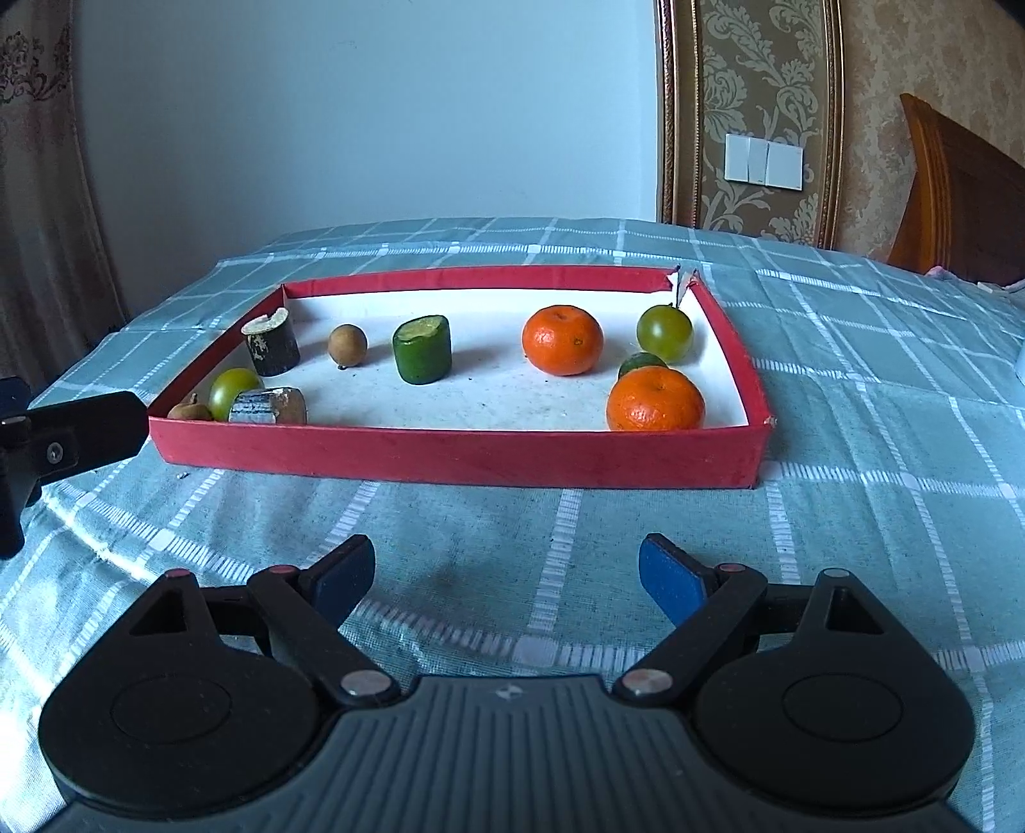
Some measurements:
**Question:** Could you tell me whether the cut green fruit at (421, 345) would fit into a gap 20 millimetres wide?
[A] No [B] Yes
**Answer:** A

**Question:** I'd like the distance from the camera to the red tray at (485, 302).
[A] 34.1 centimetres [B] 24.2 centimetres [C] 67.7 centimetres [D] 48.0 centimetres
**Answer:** A

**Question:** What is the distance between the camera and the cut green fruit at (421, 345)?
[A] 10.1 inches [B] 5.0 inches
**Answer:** A

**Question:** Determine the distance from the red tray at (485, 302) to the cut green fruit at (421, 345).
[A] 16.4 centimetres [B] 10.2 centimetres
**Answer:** B

